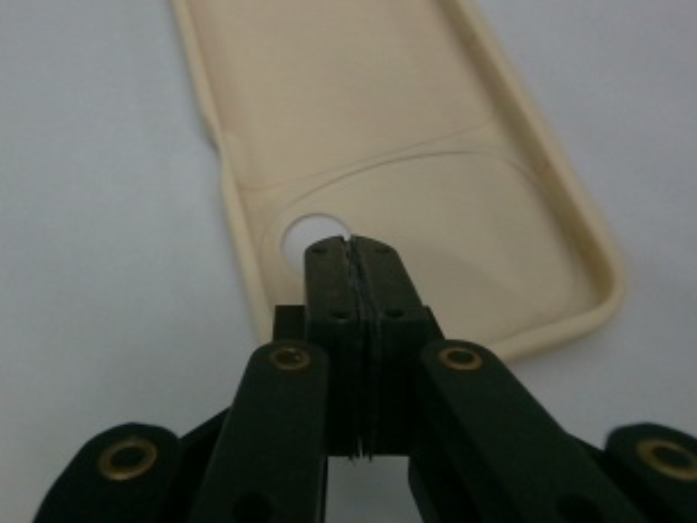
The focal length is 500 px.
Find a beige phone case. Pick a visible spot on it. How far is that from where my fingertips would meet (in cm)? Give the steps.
Where the fingertips would meet: pixel (343, 275), depth ≈ 11.2 cm
Beige phone case: pixel (377, 127), depth ≈ 13.7 cm
Forward = object depth - fingertip depth = 13.7 - 11.2 = 2.5 cm
Right of the fingertips ≈ 1.1 cm
Down from the fingertips ≈ -3.9 cm
Distance = sqrt(forward^2 + right^2 + down^2) = sqrt(2.5^2 + 1.1^2 + (-3.9)^2) = 4.8 cm
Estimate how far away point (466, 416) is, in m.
0.06
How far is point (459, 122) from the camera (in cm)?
13.6
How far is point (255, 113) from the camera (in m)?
0.14
